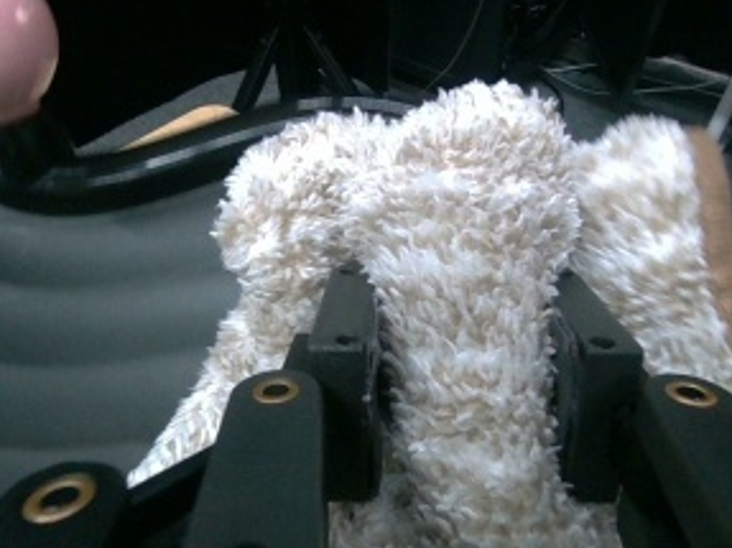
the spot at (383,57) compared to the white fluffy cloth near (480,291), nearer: the white fluffy cloth near (480,291)
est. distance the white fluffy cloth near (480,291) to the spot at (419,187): 2.1 centimetres
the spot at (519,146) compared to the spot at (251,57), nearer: the spot at (519,146)
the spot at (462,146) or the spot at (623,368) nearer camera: the spot at (623,368)
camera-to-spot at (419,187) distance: 9.5 centimetres
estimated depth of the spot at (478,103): 10.6 centimetres
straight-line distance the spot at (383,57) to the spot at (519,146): 140.7 centimetres
